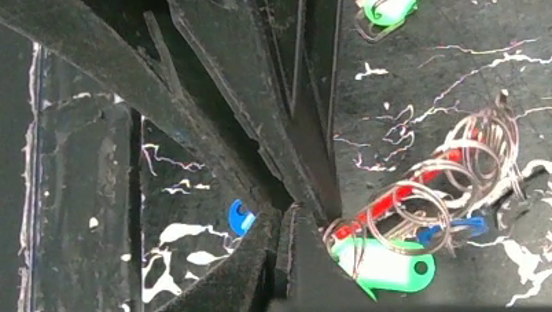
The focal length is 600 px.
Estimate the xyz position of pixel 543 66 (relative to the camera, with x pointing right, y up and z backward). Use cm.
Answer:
(12.2, 4.1, -26.4)

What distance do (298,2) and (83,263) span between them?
0.759 ft

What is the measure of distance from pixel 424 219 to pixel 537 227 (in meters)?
0.05

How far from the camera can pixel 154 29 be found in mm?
145

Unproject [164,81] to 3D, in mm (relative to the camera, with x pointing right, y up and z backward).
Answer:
(-27, 18, -146)

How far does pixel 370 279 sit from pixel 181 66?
0.16 meters

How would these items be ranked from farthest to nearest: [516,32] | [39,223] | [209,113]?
[39,223] → [516,32] → [209,113]

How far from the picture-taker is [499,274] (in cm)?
25.3

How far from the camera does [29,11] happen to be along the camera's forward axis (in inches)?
5.12

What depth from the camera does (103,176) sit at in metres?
0.34

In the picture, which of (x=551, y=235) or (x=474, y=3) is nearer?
(x=551, y=235)

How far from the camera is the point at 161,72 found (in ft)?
0.48

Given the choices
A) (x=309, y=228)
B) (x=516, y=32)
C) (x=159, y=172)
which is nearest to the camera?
(x=309, y=228)

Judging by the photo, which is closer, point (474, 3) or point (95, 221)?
point (474, 3)

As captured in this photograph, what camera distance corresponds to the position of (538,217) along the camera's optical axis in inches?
9.91

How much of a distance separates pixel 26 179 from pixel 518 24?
0.931 ft

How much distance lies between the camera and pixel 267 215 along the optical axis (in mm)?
139

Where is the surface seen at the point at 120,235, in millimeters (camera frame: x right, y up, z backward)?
(-84, -43, -331)

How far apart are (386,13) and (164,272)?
0.17 metres

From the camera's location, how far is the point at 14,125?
37.1 centimetres

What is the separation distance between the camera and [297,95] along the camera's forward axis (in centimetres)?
15.8

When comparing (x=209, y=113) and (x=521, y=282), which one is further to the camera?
(x=521, y=282)

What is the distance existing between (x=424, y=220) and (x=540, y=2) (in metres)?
0.12
